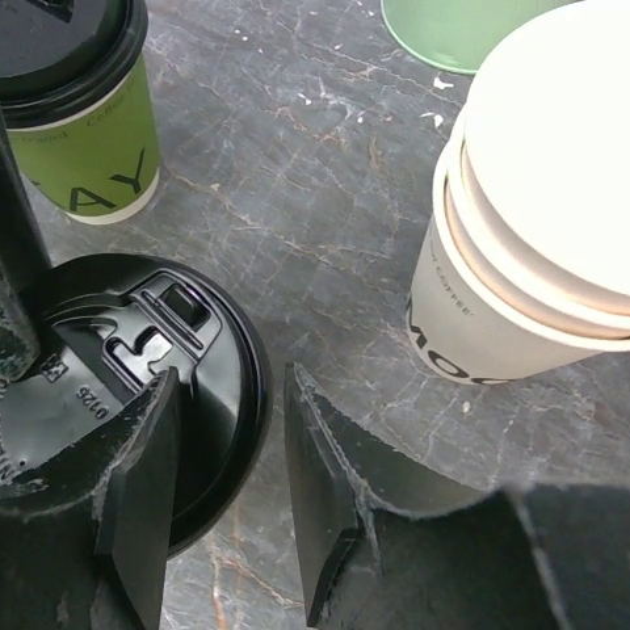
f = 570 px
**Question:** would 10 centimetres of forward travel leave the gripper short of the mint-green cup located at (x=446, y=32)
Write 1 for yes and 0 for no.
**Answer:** 1

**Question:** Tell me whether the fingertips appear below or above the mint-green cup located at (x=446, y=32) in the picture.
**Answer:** below

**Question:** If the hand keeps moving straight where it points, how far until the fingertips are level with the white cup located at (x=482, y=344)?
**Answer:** 3.4 centimetres

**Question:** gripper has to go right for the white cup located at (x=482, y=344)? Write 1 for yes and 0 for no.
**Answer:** 1

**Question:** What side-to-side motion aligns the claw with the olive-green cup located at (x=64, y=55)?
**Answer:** 5.7 centimetres to the left

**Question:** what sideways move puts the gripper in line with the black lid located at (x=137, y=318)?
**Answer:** 2.7 centimetres to the left

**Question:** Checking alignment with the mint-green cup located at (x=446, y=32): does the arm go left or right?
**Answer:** right

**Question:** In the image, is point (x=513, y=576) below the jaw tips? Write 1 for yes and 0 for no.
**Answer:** 1

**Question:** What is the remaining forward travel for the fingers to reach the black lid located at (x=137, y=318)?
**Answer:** 1.9 centimetres

